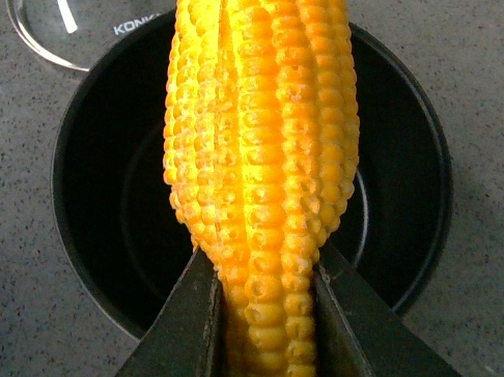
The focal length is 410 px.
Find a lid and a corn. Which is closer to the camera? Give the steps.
Lid: pixel (72, 11), depth ≈ 31.3 cm
Corn: pixel (260, 160), depth ≈ 8.1 cm
Comparison: 8.1 < 31.3
Answer: corn
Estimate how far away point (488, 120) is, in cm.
28.9
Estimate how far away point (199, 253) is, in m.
0.086
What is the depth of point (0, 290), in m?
0.233
